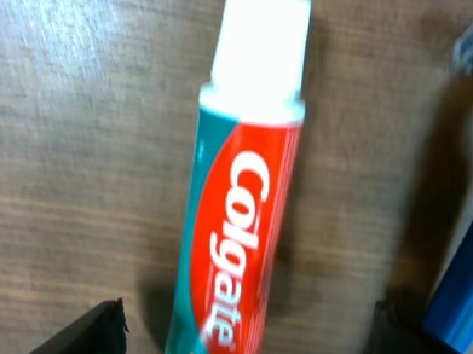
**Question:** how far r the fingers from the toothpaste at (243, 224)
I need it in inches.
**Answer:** 1.2 inches

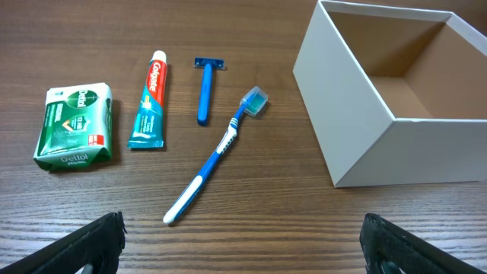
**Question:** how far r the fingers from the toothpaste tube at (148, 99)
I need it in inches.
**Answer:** 8.5 inches

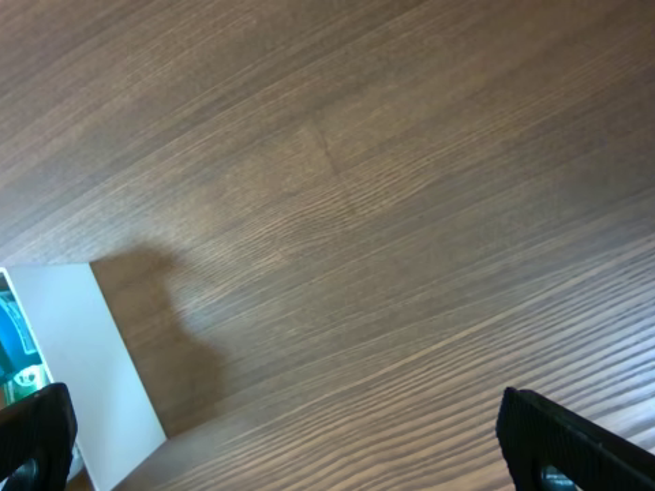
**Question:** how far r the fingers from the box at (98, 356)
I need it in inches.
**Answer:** 13.1 inches

